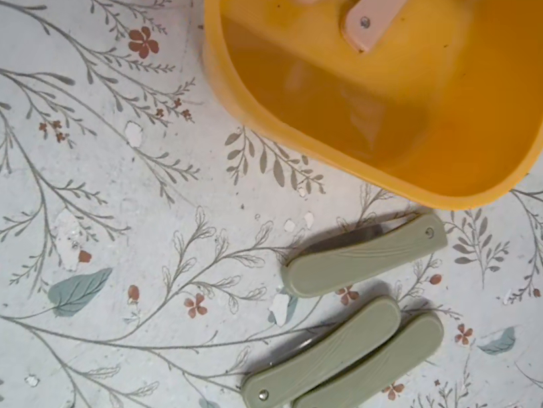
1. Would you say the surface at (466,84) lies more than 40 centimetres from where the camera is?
No
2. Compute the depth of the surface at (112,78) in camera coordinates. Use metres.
0.217 metres
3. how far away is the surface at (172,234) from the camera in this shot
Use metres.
0.228 metres
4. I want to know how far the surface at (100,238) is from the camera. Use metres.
0.218 metres
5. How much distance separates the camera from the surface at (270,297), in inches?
9.7 inches
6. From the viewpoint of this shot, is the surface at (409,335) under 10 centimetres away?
No
